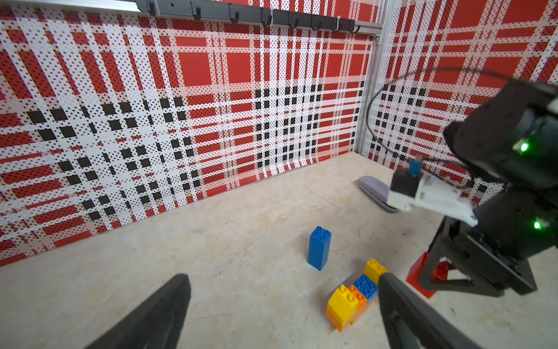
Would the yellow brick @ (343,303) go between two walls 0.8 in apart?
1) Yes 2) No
2
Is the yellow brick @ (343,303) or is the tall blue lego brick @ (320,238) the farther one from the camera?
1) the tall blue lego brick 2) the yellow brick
1
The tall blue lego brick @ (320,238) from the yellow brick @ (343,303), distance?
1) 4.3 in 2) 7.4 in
1
